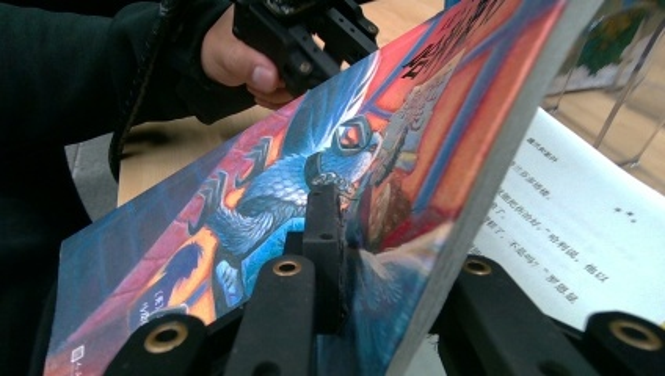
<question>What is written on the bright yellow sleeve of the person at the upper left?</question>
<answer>The sleeve is not yellow but black, and no writing can be seen on it.</answer>
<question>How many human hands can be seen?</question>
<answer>One human hand can be seen.</answer>
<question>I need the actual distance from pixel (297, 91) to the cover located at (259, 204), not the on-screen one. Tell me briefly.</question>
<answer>0.104 m or so.</answer>
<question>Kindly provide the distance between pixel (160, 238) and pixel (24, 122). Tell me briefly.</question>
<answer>Around 0.270 m.</answer>
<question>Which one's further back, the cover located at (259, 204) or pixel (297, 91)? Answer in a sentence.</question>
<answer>Pixel (297, 91) is more distant.</answer>
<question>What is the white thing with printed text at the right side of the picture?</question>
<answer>A page of an open book</answer>
